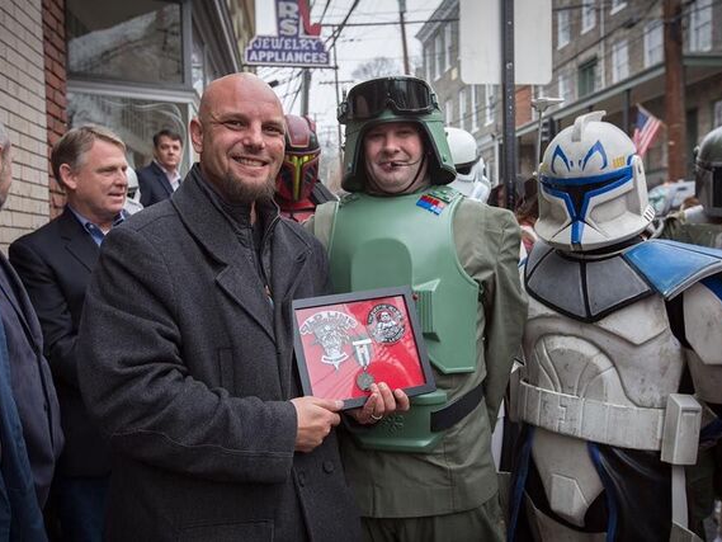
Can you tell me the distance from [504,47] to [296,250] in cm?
183

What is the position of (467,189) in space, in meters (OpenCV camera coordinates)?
(0.84, -0.64, 5.09)

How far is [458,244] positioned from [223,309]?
89 centimetres

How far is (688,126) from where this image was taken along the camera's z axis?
67.5 feet

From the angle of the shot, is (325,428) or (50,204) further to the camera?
(50,204)

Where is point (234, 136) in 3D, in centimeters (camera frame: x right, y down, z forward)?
(-36, -38, 181)

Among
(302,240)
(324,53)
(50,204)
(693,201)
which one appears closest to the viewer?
(302,240)

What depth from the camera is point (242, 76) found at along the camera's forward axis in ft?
6.00

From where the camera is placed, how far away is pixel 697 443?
212cm

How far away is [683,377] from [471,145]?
3327 mm

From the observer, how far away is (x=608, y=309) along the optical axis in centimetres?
218

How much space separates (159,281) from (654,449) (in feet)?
5.61

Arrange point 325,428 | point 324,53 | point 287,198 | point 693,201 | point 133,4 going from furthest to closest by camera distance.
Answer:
point 324,53
point 133,4
point 693,201
point 287,198
point 325,428

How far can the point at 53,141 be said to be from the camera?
4.67 meters

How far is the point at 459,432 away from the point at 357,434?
342mm

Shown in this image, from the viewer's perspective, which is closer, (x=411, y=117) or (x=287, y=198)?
(x=411, y=117)

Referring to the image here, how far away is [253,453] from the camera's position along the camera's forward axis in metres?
1.59

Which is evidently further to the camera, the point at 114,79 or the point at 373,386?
the point at 114,79

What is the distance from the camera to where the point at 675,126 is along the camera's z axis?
1508 centimetres

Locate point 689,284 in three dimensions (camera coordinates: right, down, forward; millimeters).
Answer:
(1047, 45, 2060)

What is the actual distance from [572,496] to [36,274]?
2.20m

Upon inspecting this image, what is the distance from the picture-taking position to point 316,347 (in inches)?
70.0

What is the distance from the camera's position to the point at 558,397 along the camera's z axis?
230 cm
